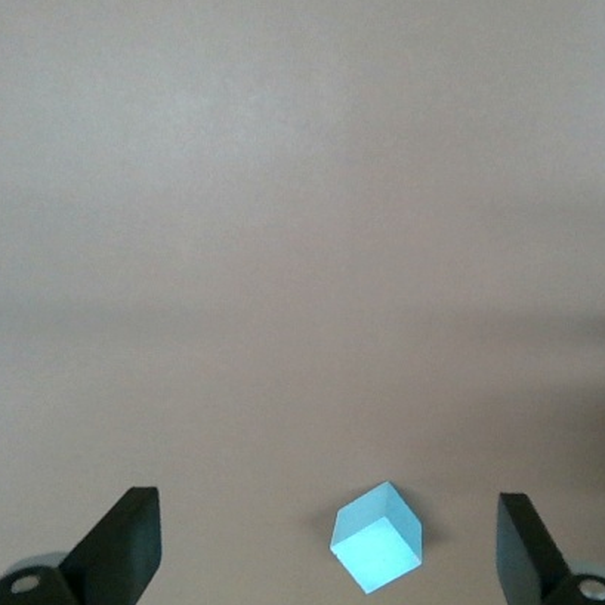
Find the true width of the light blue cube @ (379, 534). about 8.2 centimetres
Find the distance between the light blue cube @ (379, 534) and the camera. about 50.8 centimetres
